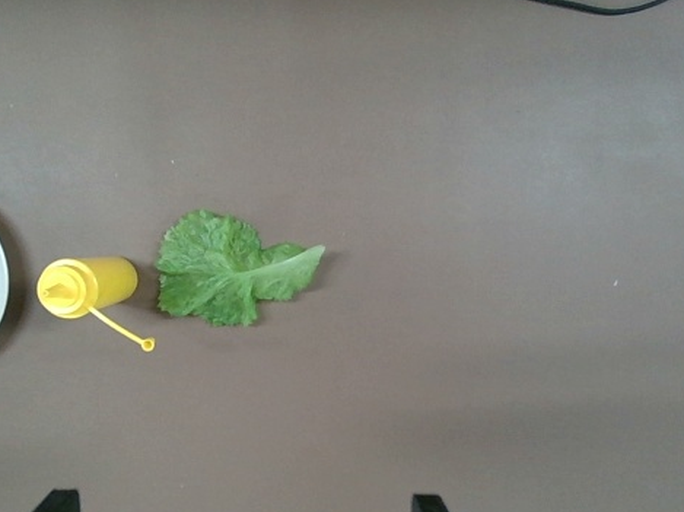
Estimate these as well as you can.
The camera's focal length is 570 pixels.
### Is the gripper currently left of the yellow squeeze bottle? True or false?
false

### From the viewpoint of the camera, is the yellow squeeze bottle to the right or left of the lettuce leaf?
left

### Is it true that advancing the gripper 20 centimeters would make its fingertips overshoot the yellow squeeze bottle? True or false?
false

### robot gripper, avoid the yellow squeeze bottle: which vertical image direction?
down

